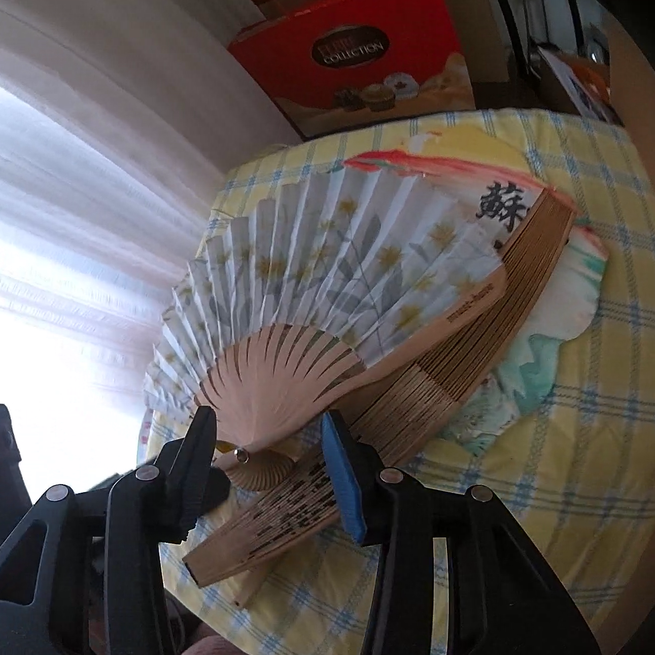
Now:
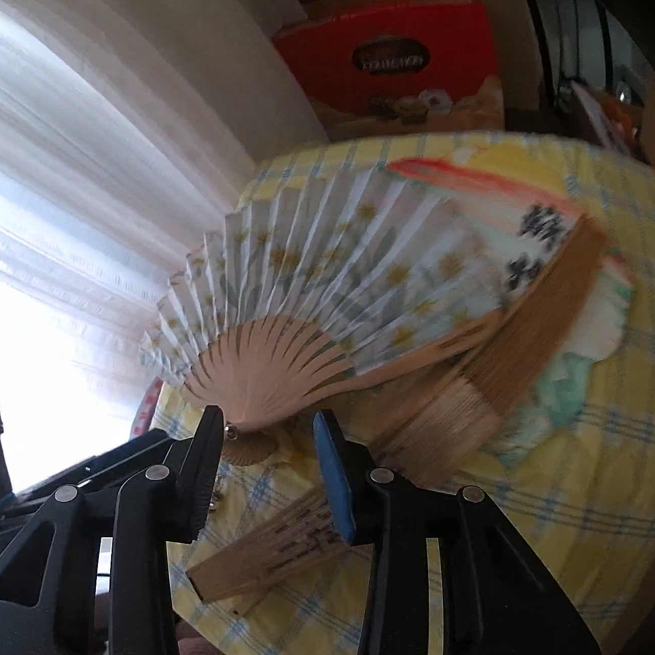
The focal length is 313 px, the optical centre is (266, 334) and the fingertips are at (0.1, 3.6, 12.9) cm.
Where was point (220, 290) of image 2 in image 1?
[211, 313]
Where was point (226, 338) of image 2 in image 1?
[224, 359]
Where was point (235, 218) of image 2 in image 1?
[216, 241]
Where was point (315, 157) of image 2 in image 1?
[277, 162]
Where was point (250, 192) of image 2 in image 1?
[220, 203]
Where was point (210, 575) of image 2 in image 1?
[201, 559]
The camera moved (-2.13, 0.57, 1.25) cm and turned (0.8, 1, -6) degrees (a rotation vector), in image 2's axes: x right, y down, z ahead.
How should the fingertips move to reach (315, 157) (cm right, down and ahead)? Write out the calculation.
Match in image 1: (277, 162)
Lens distortion: too large to triangulate
Estimated depth: about 24.1 cm
Right of the camera: about 4.3 cm
Down from the camera: about -15.5 cm
From the fingertips = (right, down, depth) - fingertips = (4.3, -15.5, 24.1) - (0.1, 3.6, 12.9) = (4.2, -19.1, 11.2) cm
Would the fingertips close on that exact spot? no
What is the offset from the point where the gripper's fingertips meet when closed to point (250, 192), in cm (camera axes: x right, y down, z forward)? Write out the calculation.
Match in image 1: (220, 203)
Lens distortion: small
With the camera's turn undone = (220, 203) rotated by (-0.8, -1, 6) degrees = (228, 203)
Shift in x = 228 - 250 = -22 px
Pixels from centre = 228 - 266 = -38 px
Depth = (focal length * move right - pixels from centre * move ahead) / shift = (313 * (-2.13) - (-38) * 1.25) / (-22) = (-666.69 - (-47.5)) / (-22) = -619.19 / (-22) = 28.1 cm
Right of the camera: about -1.5 cm
Down from the camera: about -13.8 cm
From the fingertips = (right, down, depth) - fingertips = (-1.5, -13.8, 28.1) - (0.1, 3.6, 12.9) = (-1.6, -17.4, 15.2) cm
Would the fingertips close on that exact spot? no
